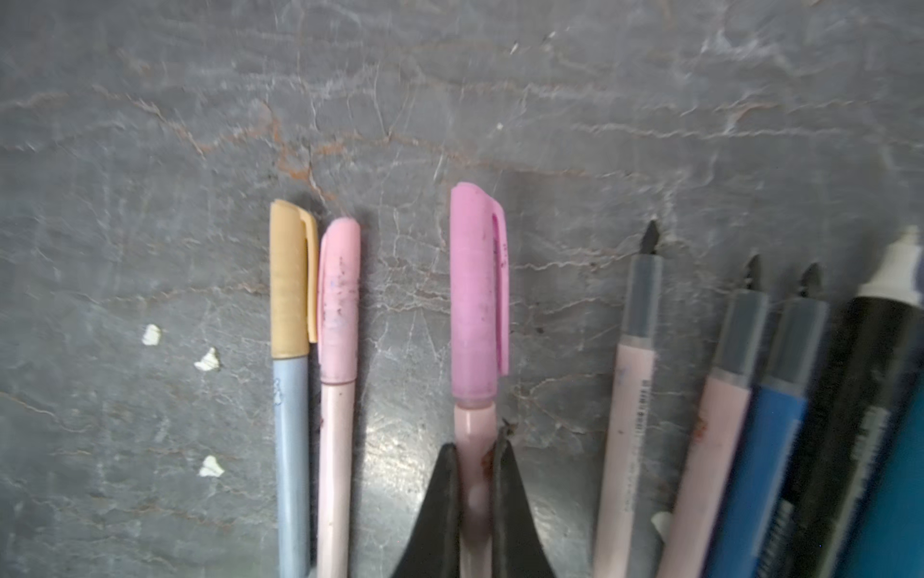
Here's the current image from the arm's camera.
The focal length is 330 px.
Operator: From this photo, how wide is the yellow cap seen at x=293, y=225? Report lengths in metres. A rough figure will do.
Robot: 0.02 m
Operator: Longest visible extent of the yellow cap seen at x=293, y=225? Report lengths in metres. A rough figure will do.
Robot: 0.06 m
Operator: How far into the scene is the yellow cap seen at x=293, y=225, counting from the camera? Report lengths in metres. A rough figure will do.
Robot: 0.13 m
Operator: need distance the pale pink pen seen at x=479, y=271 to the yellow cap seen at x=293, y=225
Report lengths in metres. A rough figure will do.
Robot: 0.08 m
